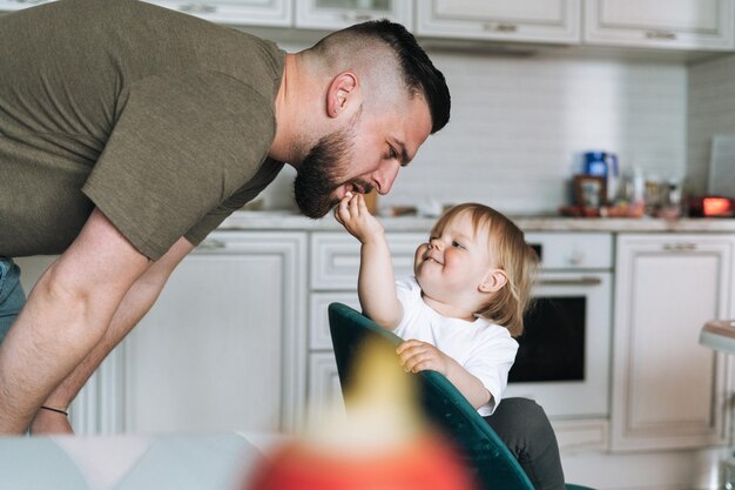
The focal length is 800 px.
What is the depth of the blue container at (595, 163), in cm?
330.9
